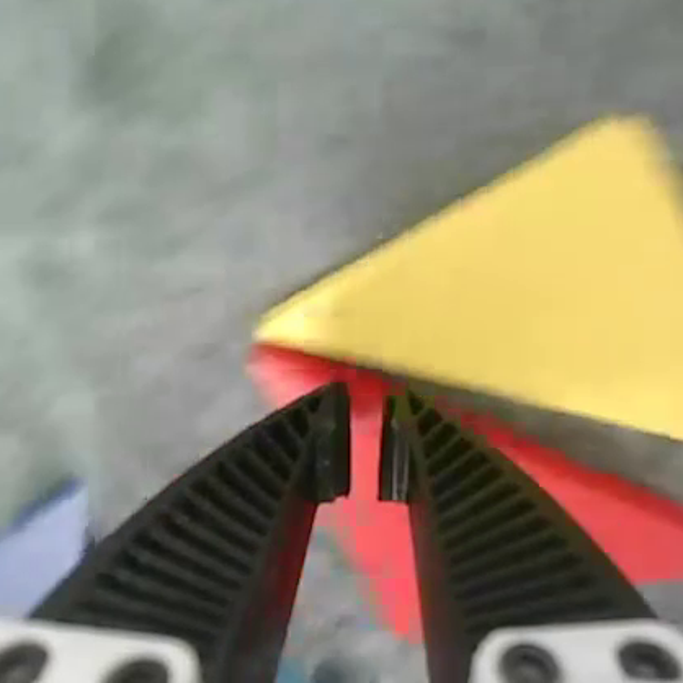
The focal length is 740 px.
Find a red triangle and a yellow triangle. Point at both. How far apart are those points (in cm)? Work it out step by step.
Red triangle: at (656, 540), depth ≈ 13.8 cm
Yellow triangle: at (569, 290), depth ≈ 12.6 cm
Gap across the image ≈ 5.0 cm
Depth gap = 13.8 − 12.6 = 1.2 cm
Straight-line distance = √(gap across the image² + depth gap²) = √(5.0² + 1.2²) = 5.1 cm
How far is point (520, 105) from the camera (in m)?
0.117
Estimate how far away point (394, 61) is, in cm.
11.6
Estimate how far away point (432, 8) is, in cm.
11.3
